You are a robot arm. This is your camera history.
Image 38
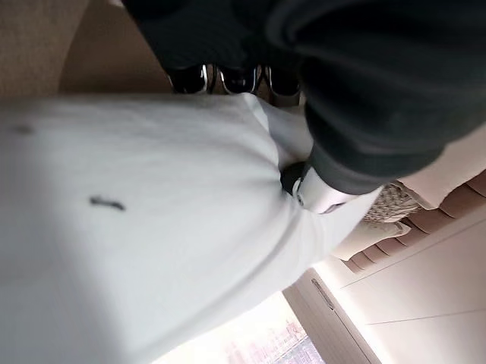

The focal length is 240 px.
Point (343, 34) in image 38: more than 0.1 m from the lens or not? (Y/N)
N

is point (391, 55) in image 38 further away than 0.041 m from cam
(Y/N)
Y

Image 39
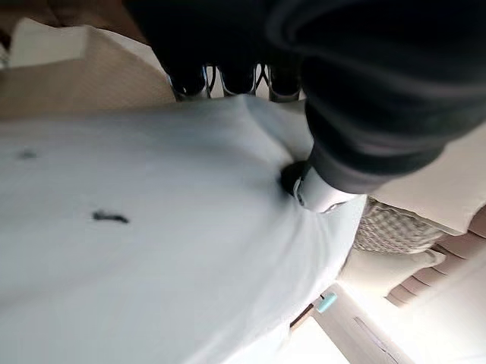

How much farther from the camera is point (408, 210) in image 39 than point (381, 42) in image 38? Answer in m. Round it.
0.79

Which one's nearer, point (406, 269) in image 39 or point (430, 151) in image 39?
point (430, 151) in image 39

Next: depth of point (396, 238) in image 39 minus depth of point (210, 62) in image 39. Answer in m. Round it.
0.78

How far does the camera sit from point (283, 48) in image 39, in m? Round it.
0.07

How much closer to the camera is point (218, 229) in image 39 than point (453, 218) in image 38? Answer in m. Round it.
0.84

